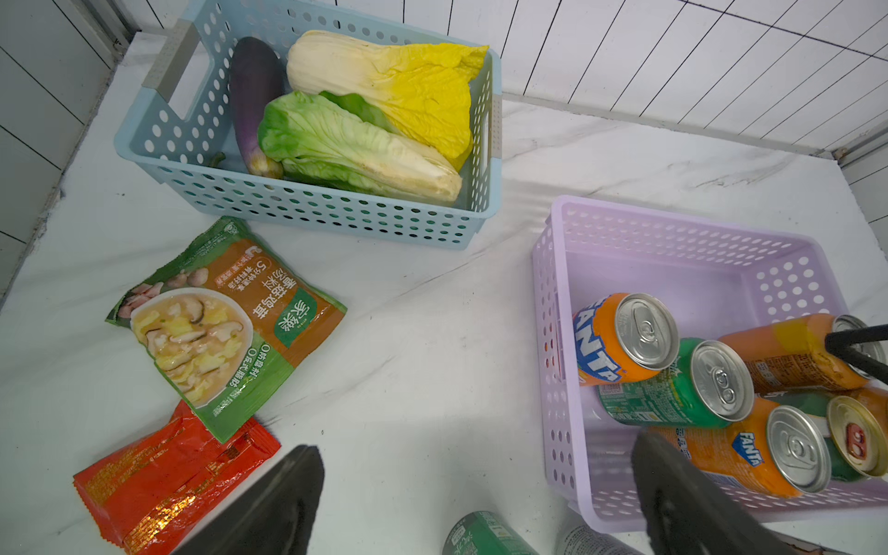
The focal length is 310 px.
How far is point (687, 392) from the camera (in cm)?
22.6
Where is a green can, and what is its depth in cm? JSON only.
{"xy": [701, 394], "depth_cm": 22.2}
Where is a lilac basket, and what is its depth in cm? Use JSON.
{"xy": [735, 278], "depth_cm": 41.5}
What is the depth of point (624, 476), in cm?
30.1
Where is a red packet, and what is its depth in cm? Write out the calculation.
Pixel: (152, 488)
Edges: (152, 434), (206, 513)
Apparent span = √((206 - 152)² + (513 - 434)²) = 96 px
Actual span ≈ 6.6 cm
Distance = focal length · actual span / apparent span = 310 · 6.6 / 96 = 21.3 cm
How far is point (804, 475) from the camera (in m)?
0.216
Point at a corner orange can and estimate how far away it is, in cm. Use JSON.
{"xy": [624, 328], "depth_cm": 22.8}
